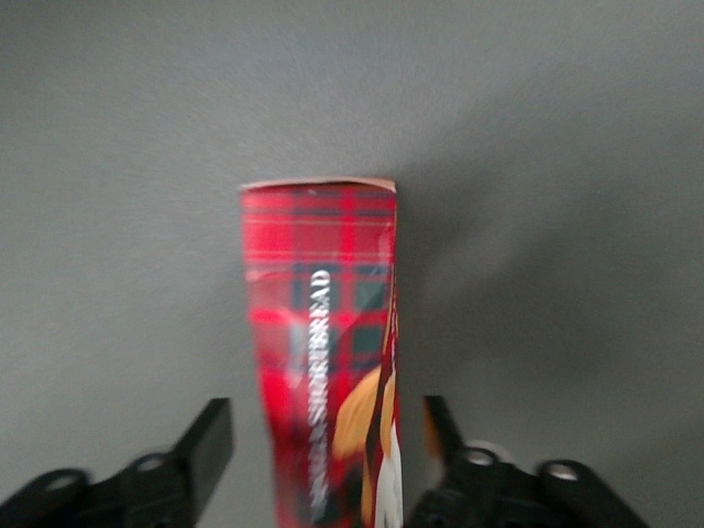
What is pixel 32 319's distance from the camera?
225mm

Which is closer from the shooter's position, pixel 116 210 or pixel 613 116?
pixel 613 116

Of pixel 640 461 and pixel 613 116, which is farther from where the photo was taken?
pixel 640 461

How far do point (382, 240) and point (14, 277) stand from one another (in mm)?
210

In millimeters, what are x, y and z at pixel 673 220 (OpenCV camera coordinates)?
(148, -23, 197)

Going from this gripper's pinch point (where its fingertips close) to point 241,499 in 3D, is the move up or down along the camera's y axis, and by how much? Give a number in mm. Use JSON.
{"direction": "down", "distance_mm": 77}

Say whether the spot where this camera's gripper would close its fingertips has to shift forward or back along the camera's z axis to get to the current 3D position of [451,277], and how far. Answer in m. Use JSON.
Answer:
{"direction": "forward", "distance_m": 0.045}

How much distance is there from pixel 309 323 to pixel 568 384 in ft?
0.53

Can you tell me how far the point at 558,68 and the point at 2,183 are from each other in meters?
0.27

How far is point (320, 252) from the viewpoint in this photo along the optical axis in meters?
0.12

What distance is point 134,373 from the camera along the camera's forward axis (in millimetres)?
228

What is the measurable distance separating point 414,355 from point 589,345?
3.43 inches

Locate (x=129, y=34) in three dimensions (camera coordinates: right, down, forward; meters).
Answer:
(-0.104, -0.108, 0.194)

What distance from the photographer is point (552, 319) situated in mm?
210

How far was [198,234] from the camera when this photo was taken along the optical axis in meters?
0.21

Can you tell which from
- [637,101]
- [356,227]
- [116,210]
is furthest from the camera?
[116,210]

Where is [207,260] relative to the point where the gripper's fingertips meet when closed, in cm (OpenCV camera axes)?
(-6.2, -5.7, 5.0)

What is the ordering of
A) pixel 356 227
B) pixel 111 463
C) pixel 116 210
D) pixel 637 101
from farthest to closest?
pixel 111 463 > pixel 116 210 > pixel 637 101 > pixel 356 227

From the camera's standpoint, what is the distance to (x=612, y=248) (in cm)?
20.1

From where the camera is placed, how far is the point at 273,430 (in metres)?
0.13

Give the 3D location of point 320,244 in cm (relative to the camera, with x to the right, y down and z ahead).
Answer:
(-1.0, -0.7, 11.9)

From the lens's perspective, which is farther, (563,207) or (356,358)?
(563,207)

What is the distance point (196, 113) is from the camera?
0.20 metres

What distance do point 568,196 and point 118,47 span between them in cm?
22.0

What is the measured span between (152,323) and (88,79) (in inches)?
4.78

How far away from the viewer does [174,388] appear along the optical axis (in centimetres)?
22.8

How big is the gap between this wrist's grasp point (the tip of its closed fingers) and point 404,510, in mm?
115
